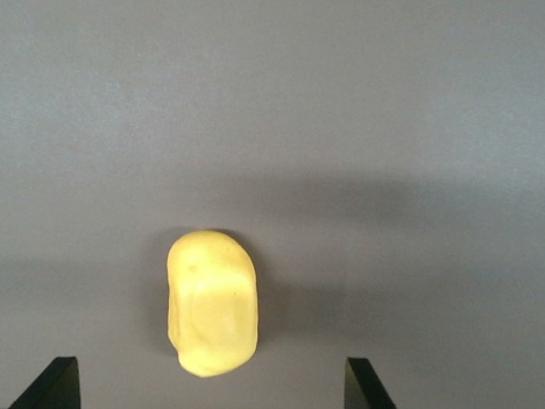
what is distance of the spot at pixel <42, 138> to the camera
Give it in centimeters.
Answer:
27.9
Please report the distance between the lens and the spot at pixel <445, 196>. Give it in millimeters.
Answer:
303
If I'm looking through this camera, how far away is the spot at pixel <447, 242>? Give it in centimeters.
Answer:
30.7
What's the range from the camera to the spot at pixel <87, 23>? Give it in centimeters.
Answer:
27.4
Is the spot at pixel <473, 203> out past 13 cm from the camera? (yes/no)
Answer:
yes
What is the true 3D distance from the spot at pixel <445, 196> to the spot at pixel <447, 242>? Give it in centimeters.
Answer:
3.1
